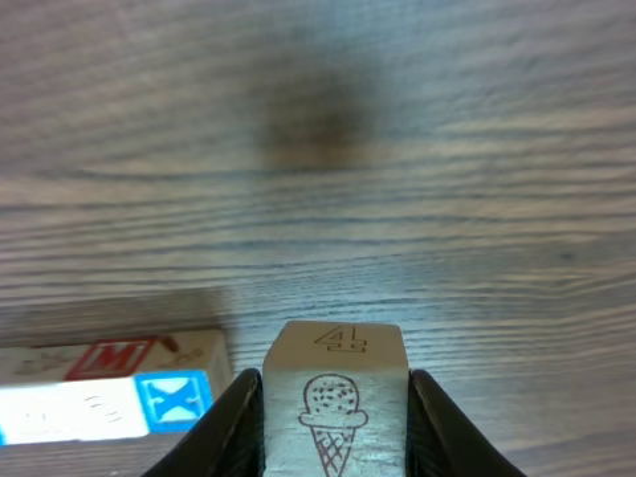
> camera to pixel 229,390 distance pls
8.2 centimeters
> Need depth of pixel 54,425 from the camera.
18.3 centimeters
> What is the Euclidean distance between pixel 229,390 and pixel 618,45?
17.7 centimeters
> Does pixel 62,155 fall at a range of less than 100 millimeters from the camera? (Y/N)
N
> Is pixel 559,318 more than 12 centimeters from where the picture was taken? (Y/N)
Y
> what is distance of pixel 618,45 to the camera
15.3 centimeters
